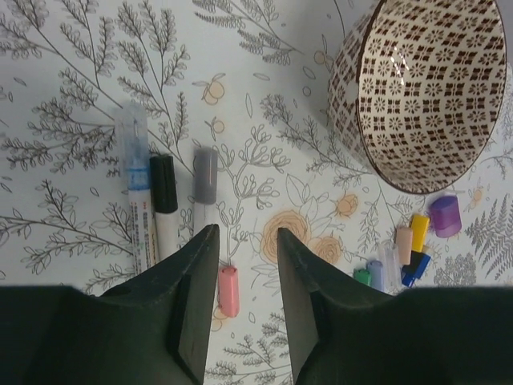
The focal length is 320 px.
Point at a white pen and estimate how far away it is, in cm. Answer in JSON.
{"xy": [205, 162], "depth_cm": 18.1}
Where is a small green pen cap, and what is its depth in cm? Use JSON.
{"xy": [364, 274], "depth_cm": 25.0}
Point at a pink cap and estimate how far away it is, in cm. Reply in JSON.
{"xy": [228, 274], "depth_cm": 19.8}
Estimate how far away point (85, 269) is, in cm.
16.7
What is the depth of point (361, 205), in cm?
24.2
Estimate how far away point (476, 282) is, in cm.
34.1
